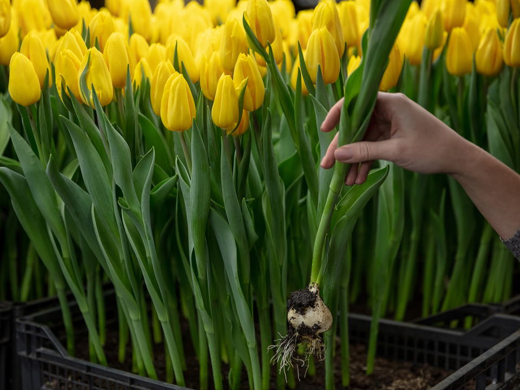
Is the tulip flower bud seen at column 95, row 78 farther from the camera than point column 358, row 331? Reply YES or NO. NO
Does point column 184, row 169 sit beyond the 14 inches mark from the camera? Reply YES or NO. YES
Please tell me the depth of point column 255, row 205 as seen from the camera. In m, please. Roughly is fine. I'd say 0.86 metres.
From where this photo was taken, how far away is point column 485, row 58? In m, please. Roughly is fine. I'd say 1.05 metres.
